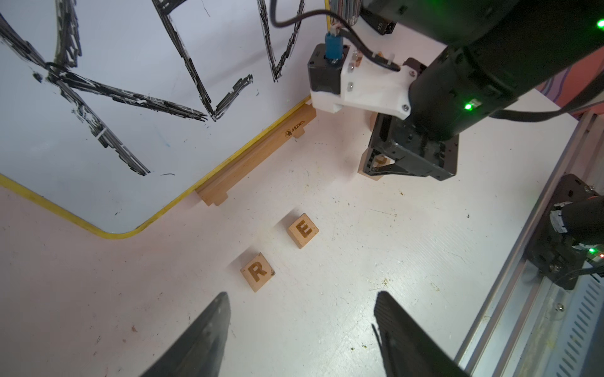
Left or right: which way must the jaws travel to line up with the wooden stand at (212, 190)?
(a) left
(b) right
(a) left
how far is the wooden stand at (212, 190) in front of gripper along the direction its pointing
(a) 15.9cm
(b) 10.9cm
(c) 23.3cm
(d) 34.0cm
(a) 15.9cm
